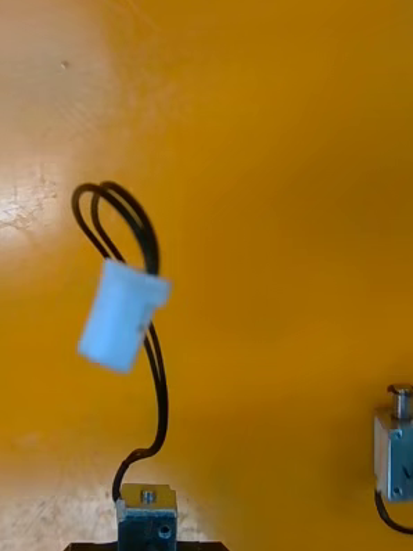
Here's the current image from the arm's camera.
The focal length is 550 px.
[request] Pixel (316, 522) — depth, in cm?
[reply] 14.7 centimetres
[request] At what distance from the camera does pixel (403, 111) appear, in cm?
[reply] 12.6 centimetres
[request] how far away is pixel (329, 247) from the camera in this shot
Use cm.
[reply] 13.1 centimetres
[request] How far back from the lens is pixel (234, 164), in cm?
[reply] 12.6 centimetres
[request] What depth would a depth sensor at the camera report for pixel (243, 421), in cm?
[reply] 13.9 centimetres
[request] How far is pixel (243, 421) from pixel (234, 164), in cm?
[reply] 6.4 centimetres
